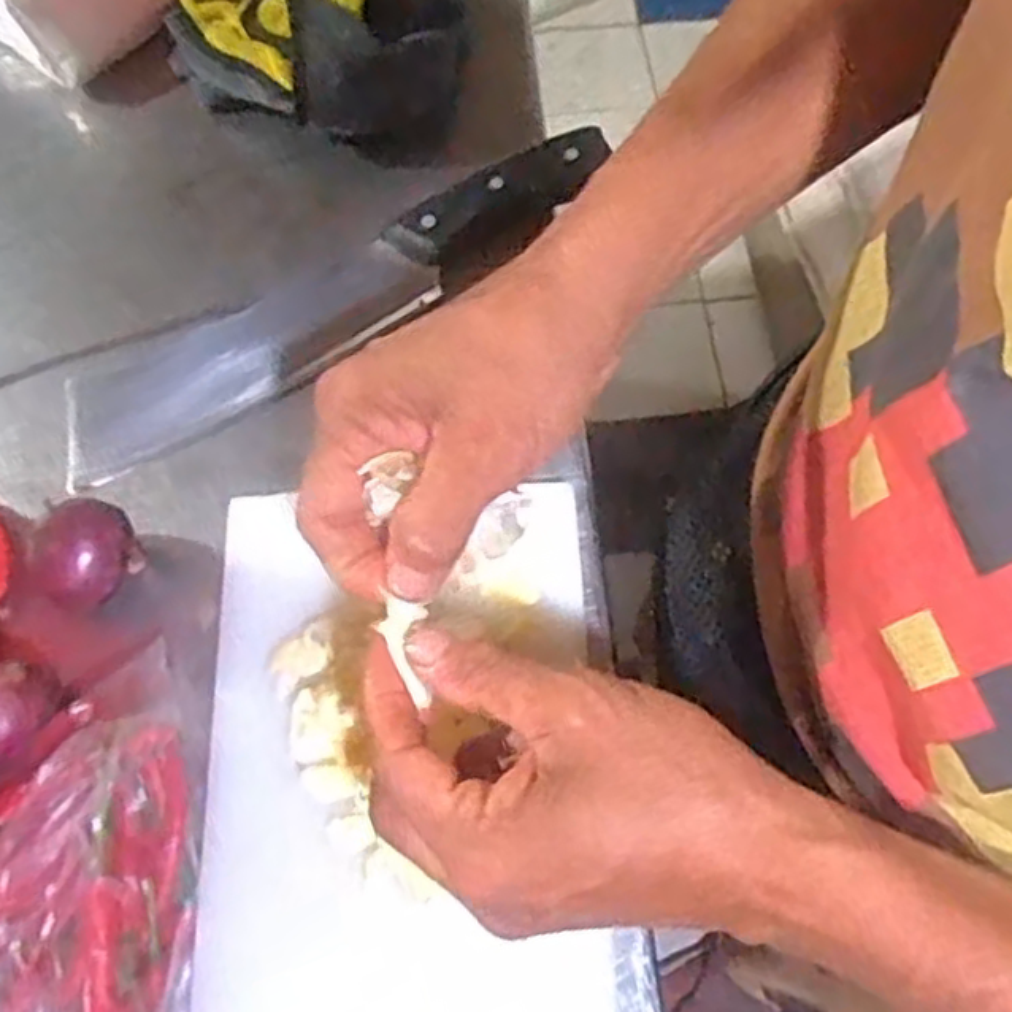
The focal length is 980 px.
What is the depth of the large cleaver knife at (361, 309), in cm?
47.4
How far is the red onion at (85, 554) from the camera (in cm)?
41.2
